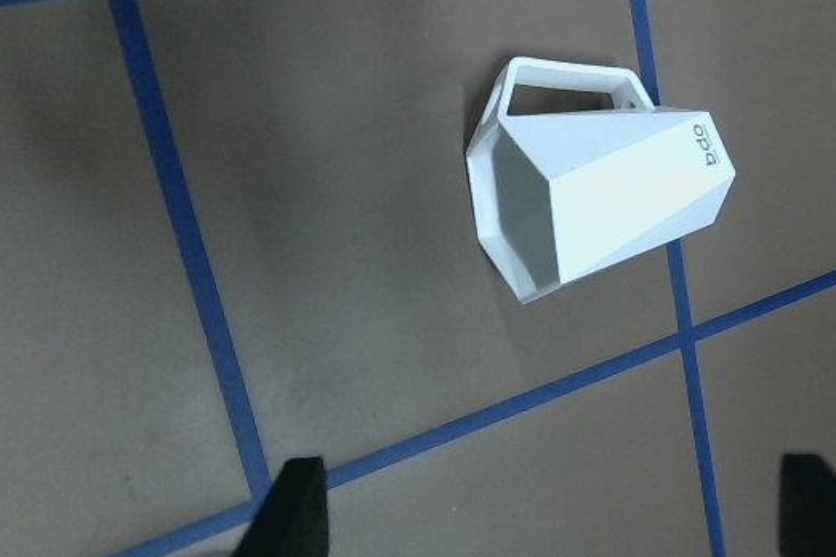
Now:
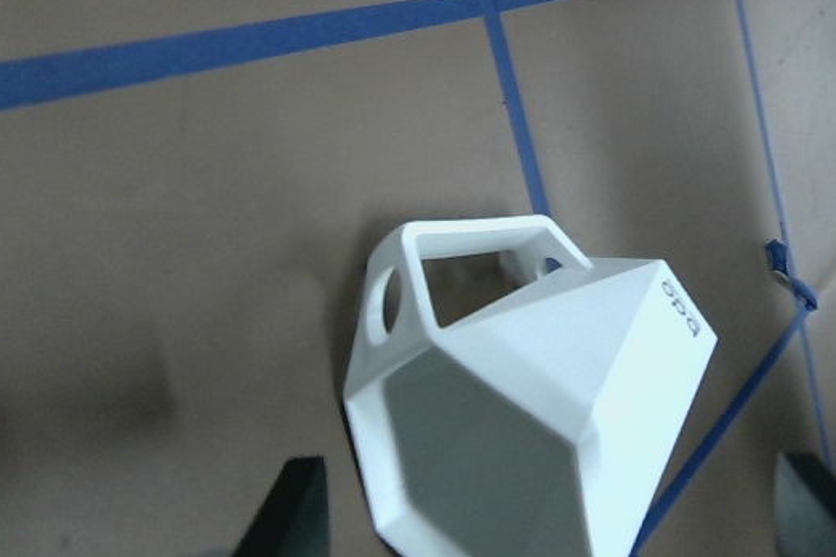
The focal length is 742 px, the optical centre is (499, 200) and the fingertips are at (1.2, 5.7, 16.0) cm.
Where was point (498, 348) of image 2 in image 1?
[535, 131]
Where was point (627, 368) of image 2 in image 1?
[620, 162]
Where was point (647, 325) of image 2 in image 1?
[659, 145]
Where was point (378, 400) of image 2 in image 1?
[489, 162]
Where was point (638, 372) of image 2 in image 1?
[631, 167]
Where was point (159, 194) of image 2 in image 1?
[374, 20]
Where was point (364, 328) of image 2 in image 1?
[483, 116]
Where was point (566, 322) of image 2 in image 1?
[591, 129]
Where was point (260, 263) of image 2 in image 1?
[427, 67]
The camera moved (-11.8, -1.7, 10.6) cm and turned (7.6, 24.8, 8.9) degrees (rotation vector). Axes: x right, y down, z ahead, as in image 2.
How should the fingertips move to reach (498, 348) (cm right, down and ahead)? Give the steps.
Same point in image 1: (535, 131)
Lens distortion: small
Corrected for the turn = (535, 131) rotated by (-7.6, -24.8, -8.9) degrees = (196, 251)
Parallax in x = 196 - 498 = -302 px
Pixels from centre = 196 - 499 = -303 px
Depth = (focal length * move right - pixels from centre * move ahead) / parallax = (742 * (-11.8) - (-303) * 10.6) / (-302) = (-8755.6 - (-3211.8)) / (-302) = -5543.8 / (-302) = 18.4 cm
Right of the camera = (x - centre x) * depth / focal length = (498 - 499) * 18.4 / 742 = 0.0 cm
Down from the camera = (y - centre y) * depth / focal length = (348 - 200) * 18.4 / 742 = 3.7 cm
Offset = (right, down, depth) - fingertips = (0.0, 3.7, 18.4) - (1.2, 5.7, 16.0) = (-1.2, -2.0, 2.4) cm
Between the fingers? no
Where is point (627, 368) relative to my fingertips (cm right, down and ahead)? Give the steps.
Same point in image 1: (620, 162)
Lens distortion: small
Corrected for the turn = (620, 162) rotated by (-7.6, -24.8, -8.9) degrees = (294, 269)
Parallax in x = 294 - 627 = -333 px
Pixels from centre = 294 - 499 = -205 px
Depth = (focal length * move right - pixels from centre * move ahead) / parallax = (742 * (-11.8) - (-205) * 10.6) / (-333) = (-8755.6 - (-2173)) / (-333) = -6582.6 / (-333) = 19.8 cm
Right of the camera = (x - centre x) * depth / focal length = (627 - 499) * 19.8 / 742 = 3.4 cm
Down from the camera = (y - centre y) * depth / focal length = (368 - 200) * 19.8 / 742 = 4.5 cm
Offset = (right, down, depth) - fingertips = (3.4, 4.5, 19.8) - (1.2, 5.7, 16.0) = (2.2, -1.2, 3.8) cm
Between the fingers? no
